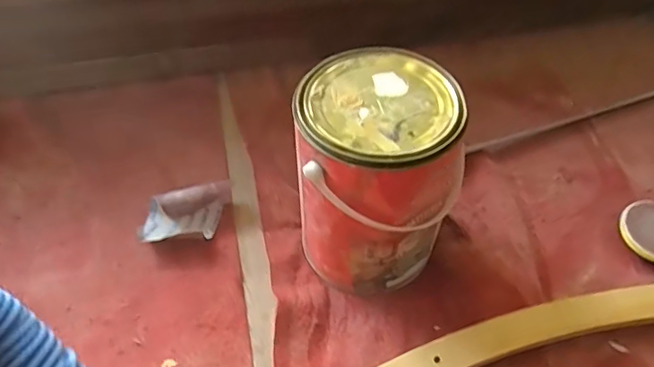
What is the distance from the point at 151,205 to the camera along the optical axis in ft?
2.343

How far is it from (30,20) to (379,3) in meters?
0.546

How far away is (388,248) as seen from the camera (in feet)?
1.832

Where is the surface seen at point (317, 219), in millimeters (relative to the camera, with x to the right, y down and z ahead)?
(-11, 42, 582)

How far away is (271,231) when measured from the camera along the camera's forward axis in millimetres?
705

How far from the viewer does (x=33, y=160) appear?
2.553 ft

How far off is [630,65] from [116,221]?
1016 mm

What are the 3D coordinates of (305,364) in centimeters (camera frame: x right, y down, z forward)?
(-2.5, 20.8, 57.9)

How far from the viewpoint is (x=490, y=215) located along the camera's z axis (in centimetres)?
72.3

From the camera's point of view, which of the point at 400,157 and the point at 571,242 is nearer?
the point at 400,157

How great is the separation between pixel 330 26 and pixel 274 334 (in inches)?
21.70

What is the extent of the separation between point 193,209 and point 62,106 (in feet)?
1.185

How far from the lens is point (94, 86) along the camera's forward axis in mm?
895

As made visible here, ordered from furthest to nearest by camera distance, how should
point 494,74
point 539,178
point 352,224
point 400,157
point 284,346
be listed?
point 494,74
point 539,178
point 284,346
point 352,224
point 400,157

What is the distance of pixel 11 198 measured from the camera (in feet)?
2.404

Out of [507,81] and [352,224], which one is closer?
[352,224]

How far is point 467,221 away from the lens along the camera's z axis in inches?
28.21

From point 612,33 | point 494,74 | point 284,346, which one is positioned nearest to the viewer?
point 284,346

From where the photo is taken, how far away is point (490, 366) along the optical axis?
0.575 metres

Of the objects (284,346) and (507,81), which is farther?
(507,81)

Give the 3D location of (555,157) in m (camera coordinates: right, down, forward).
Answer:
(0.361, -0.042, 0.794)

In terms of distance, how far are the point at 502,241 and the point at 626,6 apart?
0.708 metres

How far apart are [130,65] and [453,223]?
60.0cm
